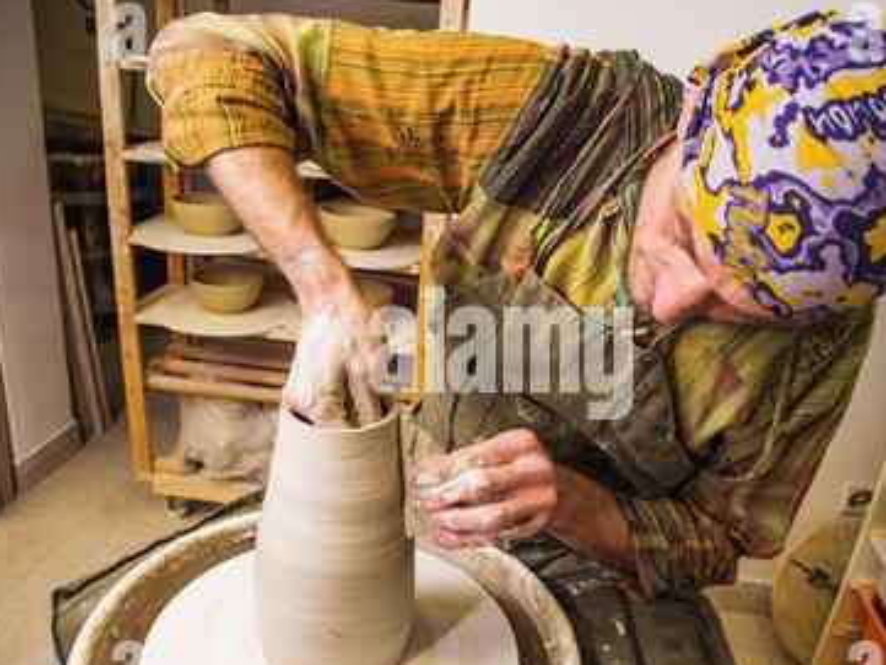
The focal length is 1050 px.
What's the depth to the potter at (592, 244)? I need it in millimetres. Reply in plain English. The photo places the potter at (592, 244) at a depth of 1145 mm.
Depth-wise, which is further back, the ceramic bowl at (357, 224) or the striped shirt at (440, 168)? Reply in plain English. Measured from the camera, the farther of the ceramic bowl at (357, 224) and the striped shirt at (440, 168) is the ceramic bowl.
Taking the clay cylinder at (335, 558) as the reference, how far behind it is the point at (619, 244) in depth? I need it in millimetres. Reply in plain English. From the viewpoint, the point at (619, 244) is farther than the clay cylinder at (335, 558) by approximately 163 mm.
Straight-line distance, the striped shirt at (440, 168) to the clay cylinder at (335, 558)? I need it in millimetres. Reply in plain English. The distance separating the striped shirt at (440, 168) and the clay cylinder at (335, 558) is roughly 493 mm.
